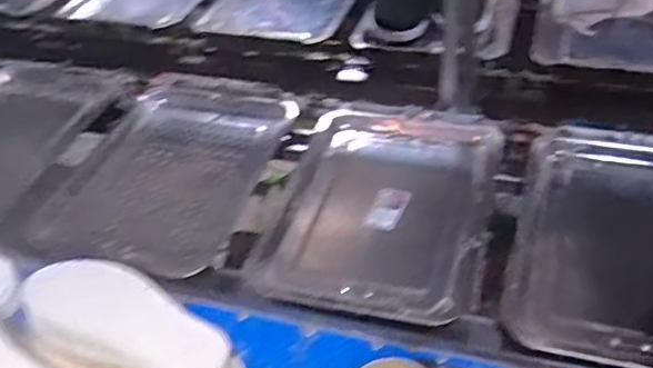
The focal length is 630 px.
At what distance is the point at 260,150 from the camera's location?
95.6cm

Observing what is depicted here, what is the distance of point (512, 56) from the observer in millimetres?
1031

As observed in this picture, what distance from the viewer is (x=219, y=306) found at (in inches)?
31.03

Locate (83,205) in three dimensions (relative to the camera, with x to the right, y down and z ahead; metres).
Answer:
(-0.327, 0.030, 0.892)

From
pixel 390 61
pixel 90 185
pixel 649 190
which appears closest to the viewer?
pixel 649 190

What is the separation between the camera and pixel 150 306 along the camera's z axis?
67.9 cm

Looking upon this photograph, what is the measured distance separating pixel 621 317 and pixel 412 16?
706 mm

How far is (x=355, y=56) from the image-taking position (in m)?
1.113

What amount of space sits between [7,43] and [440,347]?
101.7cm

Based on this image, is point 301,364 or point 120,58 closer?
point 301,364

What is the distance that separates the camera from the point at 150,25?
1315 mm

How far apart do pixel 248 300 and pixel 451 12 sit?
1.539 ft

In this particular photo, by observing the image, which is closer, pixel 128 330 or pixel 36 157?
pixel 128 330

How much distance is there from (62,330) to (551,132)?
655 millimetres

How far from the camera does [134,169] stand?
0.963 metres

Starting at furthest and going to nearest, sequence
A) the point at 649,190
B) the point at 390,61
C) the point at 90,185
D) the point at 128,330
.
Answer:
the point at 390,61, the point at 90,185, the point at 649,190, the point at 128,330

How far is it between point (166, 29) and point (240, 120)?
15.30 inches

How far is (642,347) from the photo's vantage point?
2.053 feet

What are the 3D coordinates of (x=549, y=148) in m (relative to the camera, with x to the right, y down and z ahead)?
(0.308, -0.049, 0.854)

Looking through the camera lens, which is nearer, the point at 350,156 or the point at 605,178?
the point at 605,178

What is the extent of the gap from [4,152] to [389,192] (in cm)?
73.7

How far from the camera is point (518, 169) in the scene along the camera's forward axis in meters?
0.868

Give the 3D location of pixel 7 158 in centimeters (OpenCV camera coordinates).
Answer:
(-56.3, -4.4, 118.2)
